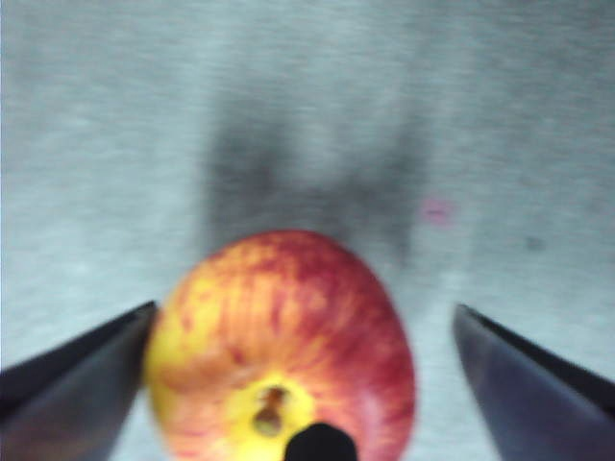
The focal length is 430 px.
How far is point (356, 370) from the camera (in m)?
0.10
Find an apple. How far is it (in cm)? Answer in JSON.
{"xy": [279, 338], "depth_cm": 9.5}
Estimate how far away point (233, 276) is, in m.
0.10
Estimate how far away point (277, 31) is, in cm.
14.7
